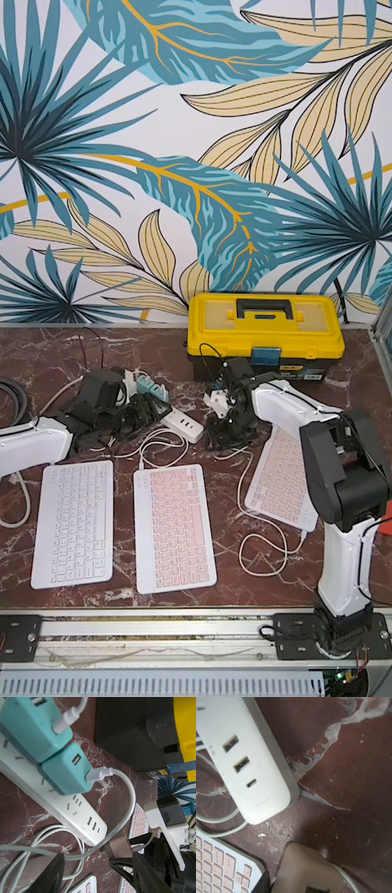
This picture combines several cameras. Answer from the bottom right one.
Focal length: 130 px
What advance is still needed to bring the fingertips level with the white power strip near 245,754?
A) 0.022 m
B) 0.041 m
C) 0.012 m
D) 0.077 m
A) 0.022 m
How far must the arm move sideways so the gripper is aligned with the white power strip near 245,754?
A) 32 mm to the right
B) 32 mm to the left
B) 32 mm to the left
